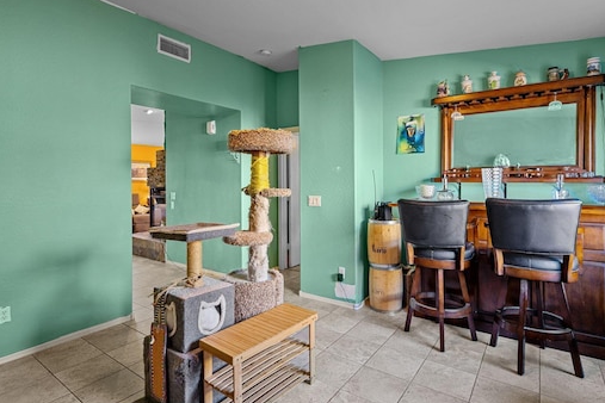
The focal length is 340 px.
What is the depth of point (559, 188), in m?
2.986
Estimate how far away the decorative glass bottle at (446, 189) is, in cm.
355.3
